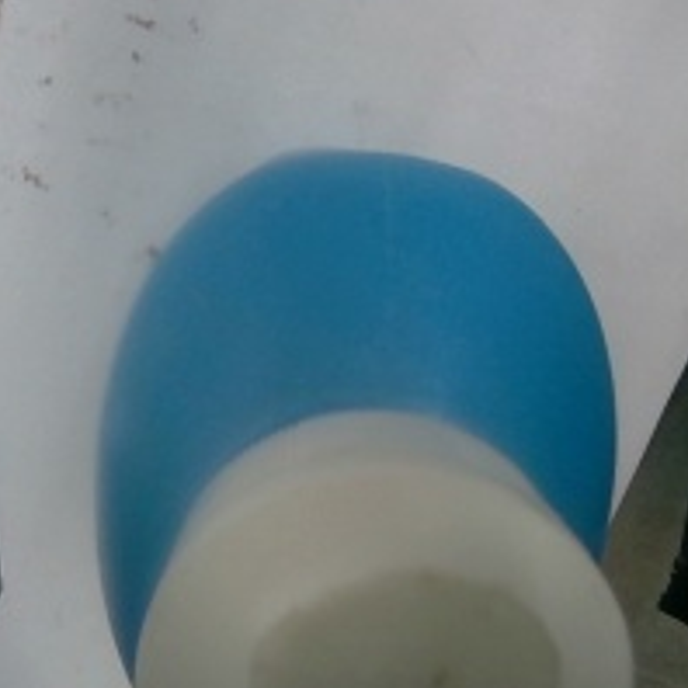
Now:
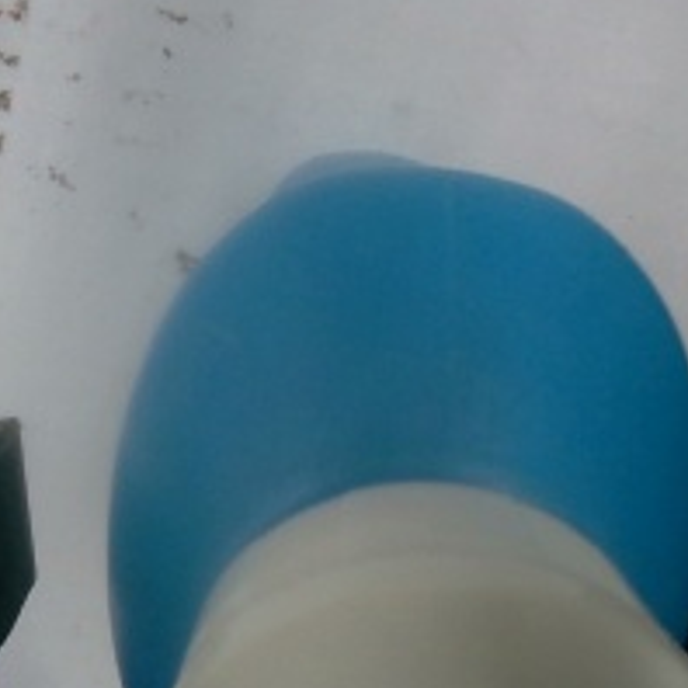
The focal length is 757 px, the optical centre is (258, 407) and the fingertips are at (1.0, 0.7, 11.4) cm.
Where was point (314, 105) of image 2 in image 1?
[278, 106]
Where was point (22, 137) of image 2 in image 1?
out of view
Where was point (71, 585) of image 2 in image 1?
[49, 575]
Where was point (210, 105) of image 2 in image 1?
[178, 107]
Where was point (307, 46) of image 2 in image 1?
[270, 50]
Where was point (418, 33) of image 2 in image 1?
[375, 36]
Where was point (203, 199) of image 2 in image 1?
[172, 197]
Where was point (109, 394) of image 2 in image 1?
[84, 387]
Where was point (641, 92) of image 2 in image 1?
[583, 90]
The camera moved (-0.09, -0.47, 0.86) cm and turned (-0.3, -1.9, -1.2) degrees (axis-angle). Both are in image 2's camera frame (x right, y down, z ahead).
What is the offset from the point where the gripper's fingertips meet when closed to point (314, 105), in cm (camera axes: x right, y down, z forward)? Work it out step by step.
In image 1: (278, 106)
Lens distortion: small
Corrected for the turn = (278, 106) rotated by (0.3, 1.9, 1.2) degrees = (310, 102)
Disparity in x = 310 − 314 = -4 px, too small to triangulate
Estimated depth ≈ 20.3 cm
Right of the camera = (x − centre x) × depth ÷ focal length = (314 − 258) × 20.3 ÷ 757 = 1.5 cm
Down from the camera = (y − centre y) × depth ÷ focal length = (105 − 407) × 20.3 ÷ 757 = -8.1 cm
From the fingertips = (right, down, depth) − fingertips = (1.5, -8.1, 20.3) − (1.0, 0.7, 11.4) = (0.5, -8.8, 8.9) cm
Between the fingers? no
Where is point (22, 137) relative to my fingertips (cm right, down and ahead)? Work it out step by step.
In image 1: out of view, so can't triangulate
Estimated depth ≈ 21.2 cm
Right of the camera = (x − centre x) × depth ÷ focal length = (22 − 258) × 21.2 ÷ 757 = -6.6 cm
Down from the camera = (y − centre y) × depth ÷ focal length = (137 − 407) × 21.2 ÷ 757 = -7.6 cm
From the fingertips = (right, down, depth) − fingertips = (-6.6, -7.6, 21.2) − (1.0, 0.7, 11.4) = (-7.6, -8.3, 9.8) cm
Between the fingers? no
